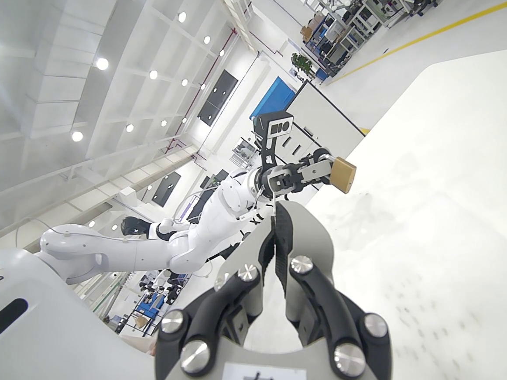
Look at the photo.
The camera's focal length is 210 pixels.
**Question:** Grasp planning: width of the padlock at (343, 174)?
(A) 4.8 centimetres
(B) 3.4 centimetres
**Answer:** B

